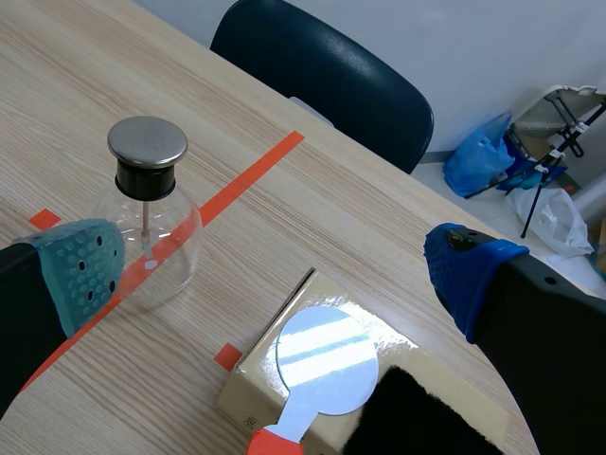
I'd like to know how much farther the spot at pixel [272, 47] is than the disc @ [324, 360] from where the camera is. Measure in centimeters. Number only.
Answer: 40.6
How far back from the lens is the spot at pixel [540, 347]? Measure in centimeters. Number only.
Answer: 7.4
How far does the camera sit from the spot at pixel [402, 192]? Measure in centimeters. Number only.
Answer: 54.9
